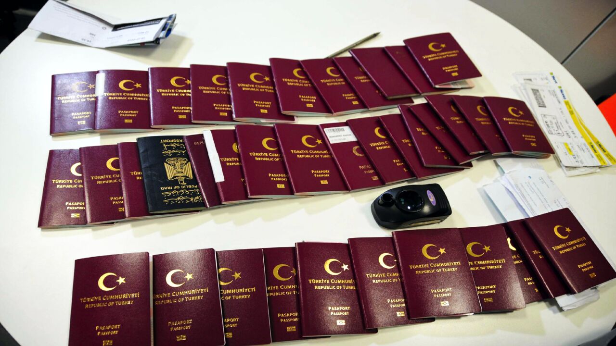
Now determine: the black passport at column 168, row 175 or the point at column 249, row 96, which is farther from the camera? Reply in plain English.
the point at column 249, row 96
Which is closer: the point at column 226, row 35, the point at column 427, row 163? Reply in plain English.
The point at column 427, row 163 sits closer.
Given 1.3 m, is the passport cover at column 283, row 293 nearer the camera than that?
yes
